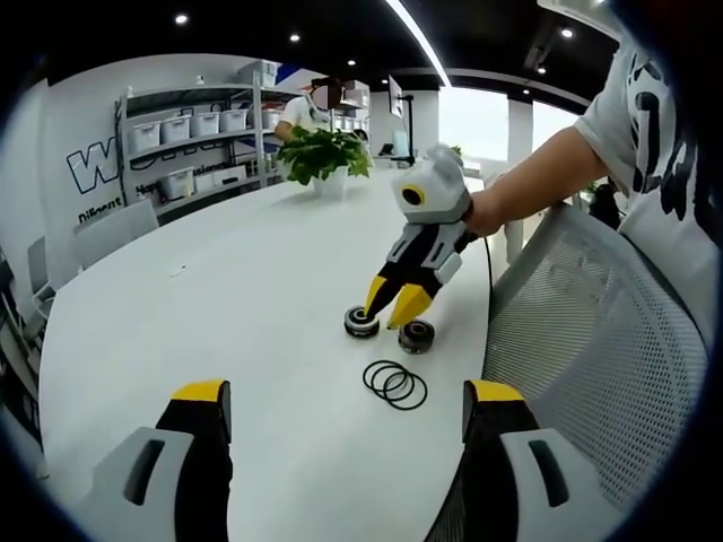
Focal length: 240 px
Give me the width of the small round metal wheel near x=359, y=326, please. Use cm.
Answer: ~4.0 centimetres
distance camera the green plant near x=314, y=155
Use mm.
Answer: ~794 millimetres
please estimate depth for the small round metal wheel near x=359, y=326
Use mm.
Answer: ~273 millimetres
